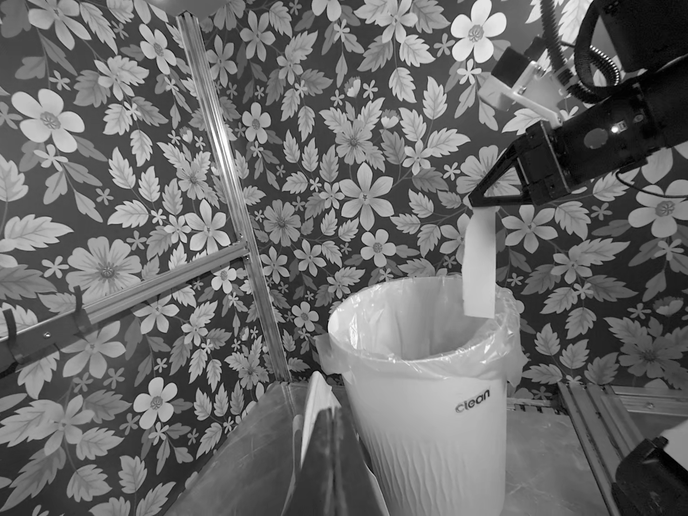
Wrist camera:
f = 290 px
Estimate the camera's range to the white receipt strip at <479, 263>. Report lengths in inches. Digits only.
14.0
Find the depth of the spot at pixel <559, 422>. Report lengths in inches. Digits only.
23.1
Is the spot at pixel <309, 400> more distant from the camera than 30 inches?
no
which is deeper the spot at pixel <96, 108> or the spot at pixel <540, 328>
spot at pixel <540, 328>
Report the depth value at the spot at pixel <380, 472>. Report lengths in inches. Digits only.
2.6
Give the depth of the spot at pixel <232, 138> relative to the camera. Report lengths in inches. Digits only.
30.5
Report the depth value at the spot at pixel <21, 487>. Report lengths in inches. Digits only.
15.2
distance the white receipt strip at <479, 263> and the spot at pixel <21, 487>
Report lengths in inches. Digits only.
26.8
